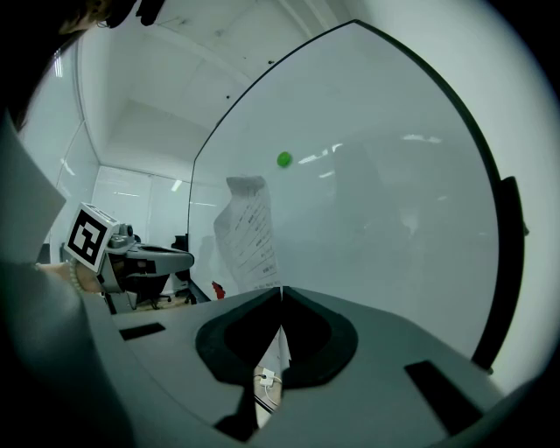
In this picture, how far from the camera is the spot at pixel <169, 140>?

210.0 cm

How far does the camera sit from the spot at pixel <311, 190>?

20.5 cm

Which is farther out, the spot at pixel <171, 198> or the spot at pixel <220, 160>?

the spot at pixel <171, 198>

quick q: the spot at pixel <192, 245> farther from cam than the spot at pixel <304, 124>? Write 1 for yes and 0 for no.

1

